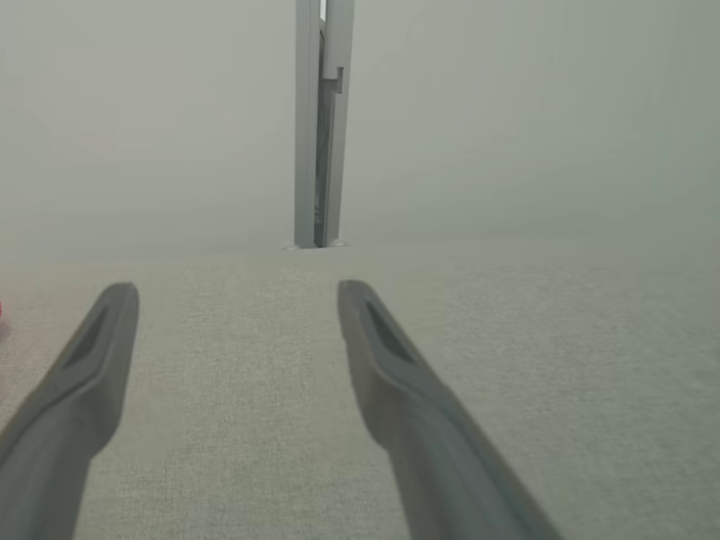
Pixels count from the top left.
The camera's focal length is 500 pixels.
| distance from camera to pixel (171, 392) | 0.286 m. |
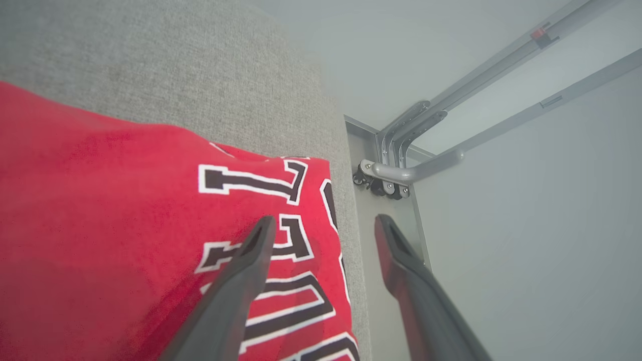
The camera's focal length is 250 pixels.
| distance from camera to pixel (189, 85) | 0.154 m. |
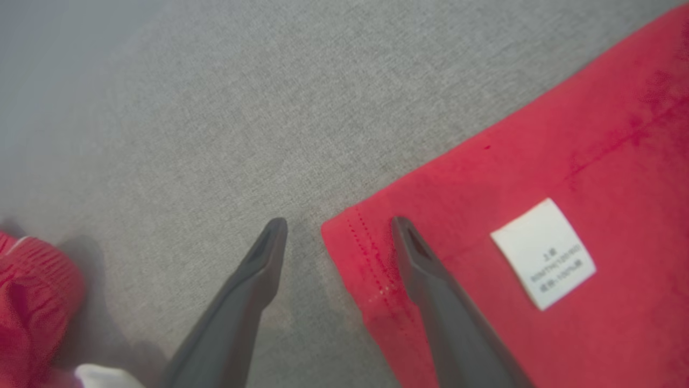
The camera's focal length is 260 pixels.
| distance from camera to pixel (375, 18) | 0.136 m. |
